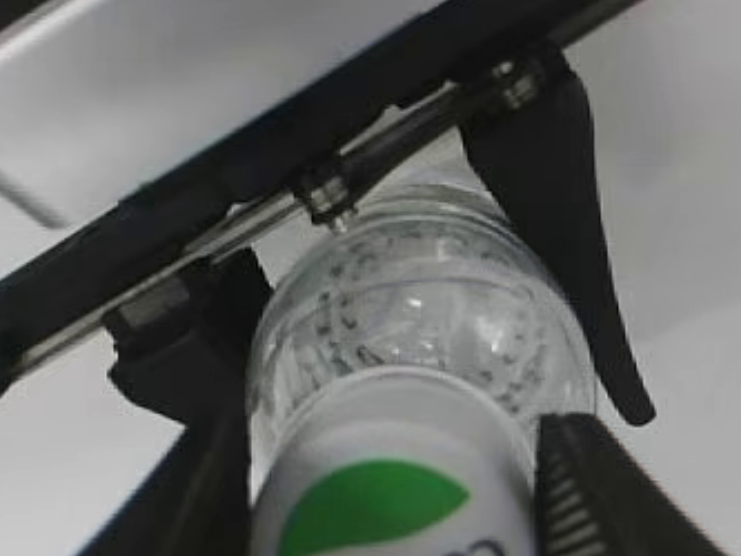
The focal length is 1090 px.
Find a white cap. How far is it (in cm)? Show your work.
Pixel: (394, 548)
Endpoints: (254, 534), (532, 534)
Apparent size = 532 - 254 = 278 px
Physical size: about 2.7 cm
Distance from the camera = focal length * physical size / apparent size = 1090 * 2.7 / 278 = 10.6 cm
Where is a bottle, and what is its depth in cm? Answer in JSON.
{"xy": [419, 341], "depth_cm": 16.3}
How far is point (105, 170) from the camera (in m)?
0.12
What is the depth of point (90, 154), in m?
0.12
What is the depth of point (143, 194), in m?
0.19
